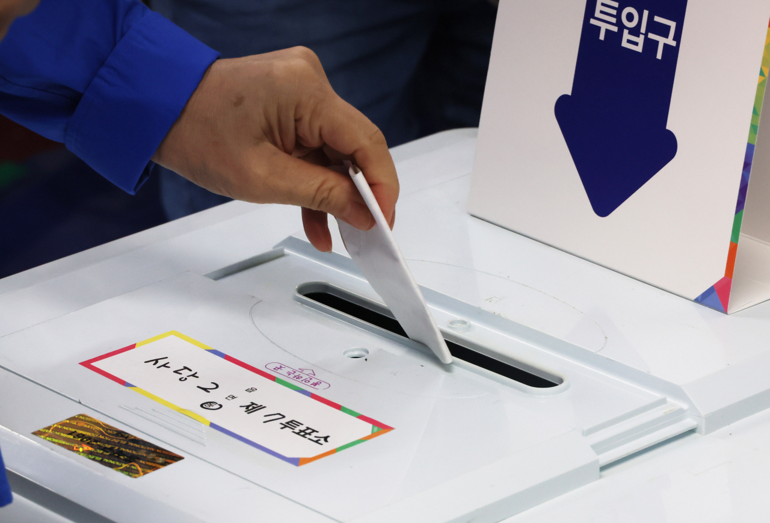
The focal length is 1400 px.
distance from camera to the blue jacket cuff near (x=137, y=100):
68.3 cm
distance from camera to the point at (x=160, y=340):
65.5 cm
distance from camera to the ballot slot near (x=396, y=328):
70.7 cm
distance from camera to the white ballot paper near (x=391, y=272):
63.8 cm
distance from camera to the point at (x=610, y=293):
72.1 cm
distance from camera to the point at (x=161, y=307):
68.6 cm
